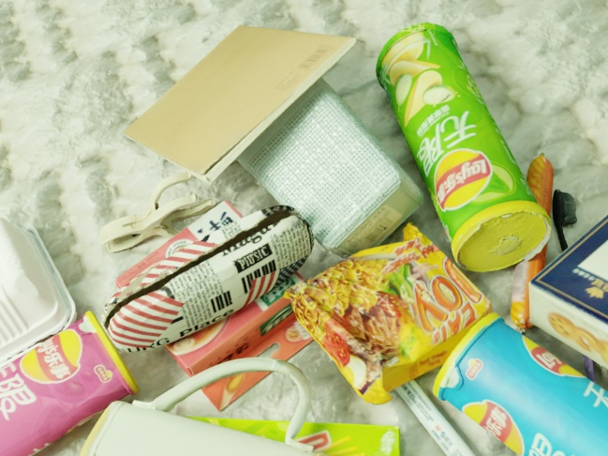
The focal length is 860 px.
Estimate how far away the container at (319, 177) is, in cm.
66.5
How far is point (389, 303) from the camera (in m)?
0.60
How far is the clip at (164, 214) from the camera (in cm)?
70.8
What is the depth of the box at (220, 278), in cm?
61.6
